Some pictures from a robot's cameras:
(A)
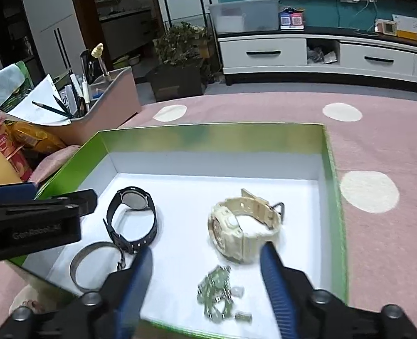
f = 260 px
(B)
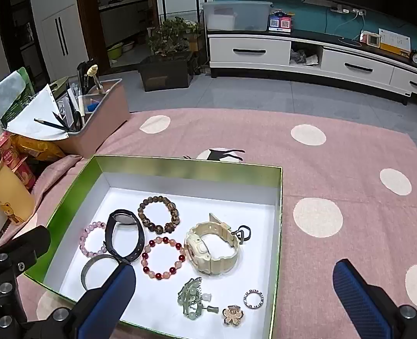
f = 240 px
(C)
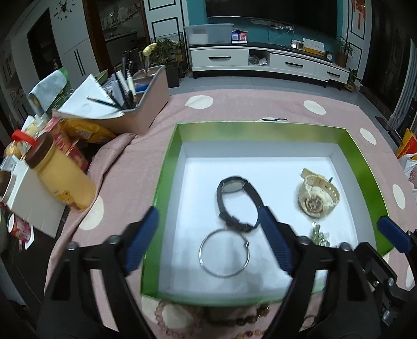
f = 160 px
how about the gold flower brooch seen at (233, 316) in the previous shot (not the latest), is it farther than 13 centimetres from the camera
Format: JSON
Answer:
{"estimate": true}
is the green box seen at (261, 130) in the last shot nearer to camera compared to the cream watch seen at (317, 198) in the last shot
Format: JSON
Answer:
{"estimate": false}
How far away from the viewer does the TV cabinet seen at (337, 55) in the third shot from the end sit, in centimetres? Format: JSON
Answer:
{"estimate_cm": 151.4}
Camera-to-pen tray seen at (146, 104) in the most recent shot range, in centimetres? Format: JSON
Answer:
{"estimate_cm": 30.5}
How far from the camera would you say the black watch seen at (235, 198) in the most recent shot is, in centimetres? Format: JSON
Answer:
{"estimate_cm": 21.4}
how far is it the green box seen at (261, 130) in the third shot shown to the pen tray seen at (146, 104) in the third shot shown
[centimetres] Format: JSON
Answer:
{"estimate_cm": 23.9}
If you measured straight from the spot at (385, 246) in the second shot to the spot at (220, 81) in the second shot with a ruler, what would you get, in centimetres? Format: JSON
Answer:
{"estimate_cm": 172.8}
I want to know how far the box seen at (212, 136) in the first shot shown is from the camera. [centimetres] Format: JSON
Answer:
{"estimate_cm": 27.6}
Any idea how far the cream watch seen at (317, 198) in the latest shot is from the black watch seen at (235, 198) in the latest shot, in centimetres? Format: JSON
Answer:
{"estimate_cm": 11.1}
